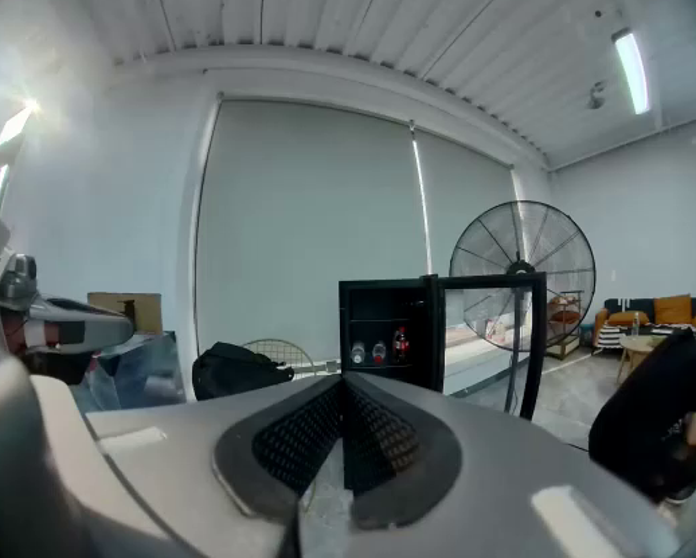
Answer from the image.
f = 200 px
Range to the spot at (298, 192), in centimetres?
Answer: Maybe 132.1 cm.
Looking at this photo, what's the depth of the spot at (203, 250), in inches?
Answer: It's about 44.7 in away.
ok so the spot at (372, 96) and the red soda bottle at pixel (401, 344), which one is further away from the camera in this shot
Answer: The spot at (372, 96) is farther.
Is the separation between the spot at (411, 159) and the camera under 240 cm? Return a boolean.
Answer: True
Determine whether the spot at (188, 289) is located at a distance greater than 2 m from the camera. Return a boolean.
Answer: False
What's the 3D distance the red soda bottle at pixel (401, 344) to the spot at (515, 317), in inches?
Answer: Somewhere around 18.4 in.
